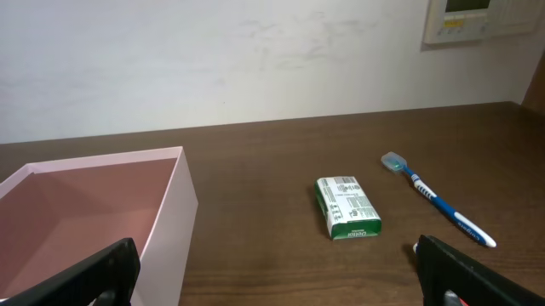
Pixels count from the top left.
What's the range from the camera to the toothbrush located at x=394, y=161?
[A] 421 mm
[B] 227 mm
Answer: [A] 421 mm
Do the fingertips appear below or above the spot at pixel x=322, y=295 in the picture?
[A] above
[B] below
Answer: [A] above
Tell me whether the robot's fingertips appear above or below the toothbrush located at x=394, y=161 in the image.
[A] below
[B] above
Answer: [A] below
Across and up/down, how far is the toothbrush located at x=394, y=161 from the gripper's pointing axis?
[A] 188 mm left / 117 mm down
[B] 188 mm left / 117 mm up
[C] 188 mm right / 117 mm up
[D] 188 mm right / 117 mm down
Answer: [D] 188 mm right / 117 mm down
